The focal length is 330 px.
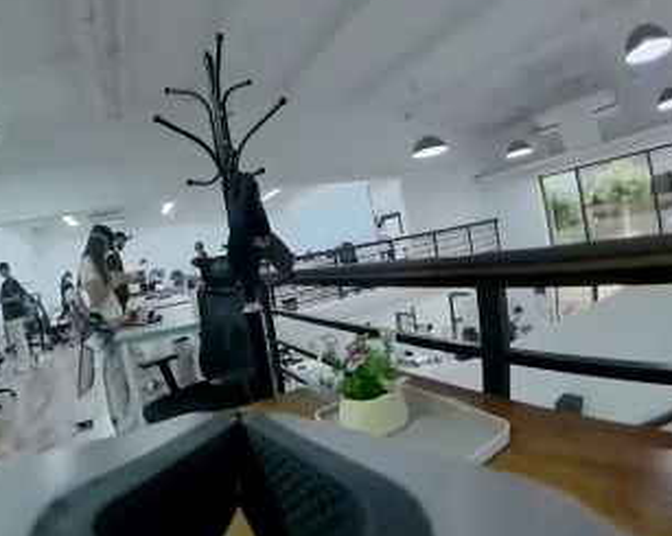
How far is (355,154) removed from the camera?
5.06 m

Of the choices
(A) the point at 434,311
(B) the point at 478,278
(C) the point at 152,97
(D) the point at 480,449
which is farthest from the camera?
(A) the point at 434,311

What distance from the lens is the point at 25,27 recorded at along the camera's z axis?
1.62 meters

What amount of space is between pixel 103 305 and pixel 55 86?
2807 mm

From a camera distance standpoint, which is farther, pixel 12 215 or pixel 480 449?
pixel 12 215

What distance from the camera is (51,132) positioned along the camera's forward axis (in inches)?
121.38

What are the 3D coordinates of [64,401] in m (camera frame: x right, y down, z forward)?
(-2.554, 1.384, 2.391)

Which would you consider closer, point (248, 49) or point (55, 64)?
point (55, 64)

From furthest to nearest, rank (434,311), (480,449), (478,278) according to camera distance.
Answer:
(434,311)
(478,278)
(480,449)

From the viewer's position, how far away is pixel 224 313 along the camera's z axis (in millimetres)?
1725

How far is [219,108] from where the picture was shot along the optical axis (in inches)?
33.38

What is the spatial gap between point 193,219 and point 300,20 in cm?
295.9

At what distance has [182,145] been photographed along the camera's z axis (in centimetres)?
399.9

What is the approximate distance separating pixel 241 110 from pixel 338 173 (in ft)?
5.59

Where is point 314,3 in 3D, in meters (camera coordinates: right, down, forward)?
(-0.072, -2.790, 2.967)

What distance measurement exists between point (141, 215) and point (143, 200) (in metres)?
0.26

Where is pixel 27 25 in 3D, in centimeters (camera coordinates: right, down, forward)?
(-249.3, -216.6, 160.6)

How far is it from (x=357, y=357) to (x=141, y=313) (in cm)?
216.3

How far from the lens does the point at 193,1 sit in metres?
2.38

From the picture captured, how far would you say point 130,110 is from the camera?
357.5cm

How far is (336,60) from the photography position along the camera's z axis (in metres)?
3.98

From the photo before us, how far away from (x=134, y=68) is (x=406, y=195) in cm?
436.8

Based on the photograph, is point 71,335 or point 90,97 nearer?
point 90,97
